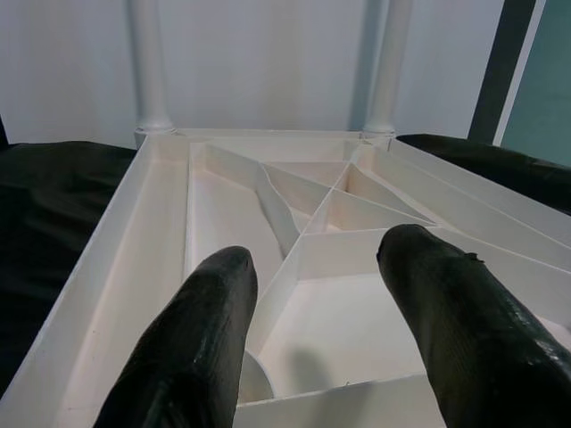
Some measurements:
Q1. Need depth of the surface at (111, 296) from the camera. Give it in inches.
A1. 8.1 inches

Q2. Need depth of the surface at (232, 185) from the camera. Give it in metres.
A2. 0.390 metres

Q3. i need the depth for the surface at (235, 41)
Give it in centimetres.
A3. 49.8 centimetres

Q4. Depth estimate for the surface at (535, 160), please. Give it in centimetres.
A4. 45.9 centimetres

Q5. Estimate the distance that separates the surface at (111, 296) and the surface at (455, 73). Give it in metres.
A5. 0.645 metres

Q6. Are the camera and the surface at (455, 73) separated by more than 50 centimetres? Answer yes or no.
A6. Yes

